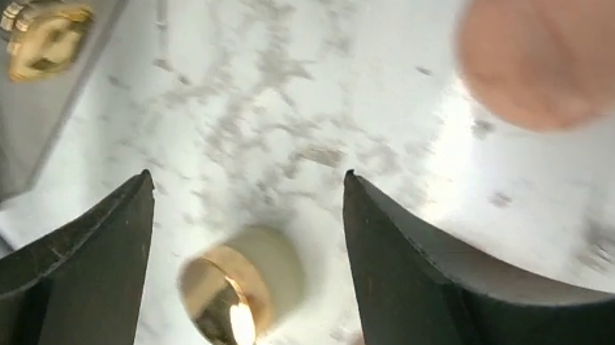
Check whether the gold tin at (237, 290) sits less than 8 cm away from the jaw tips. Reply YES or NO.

NO

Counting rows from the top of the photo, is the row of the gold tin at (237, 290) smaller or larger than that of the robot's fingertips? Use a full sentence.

The row number is larger for the gold tin at (237, 290).

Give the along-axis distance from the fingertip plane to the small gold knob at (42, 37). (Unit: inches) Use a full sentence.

Moving straight along its axis, the tool tip reaches the level of the small gold knob at (42, 37) after 1.8 in.

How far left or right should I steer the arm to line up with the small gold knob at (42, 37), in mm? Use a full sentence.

Centering the tool tip on the small gold knob at (42, 37) calls for a sideways translation of 66 mm left.

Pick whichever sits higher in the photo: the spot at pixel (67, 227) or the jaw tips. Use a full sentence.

In the photo, the jaw tips appear higher than the spot at pixel (67, 227).

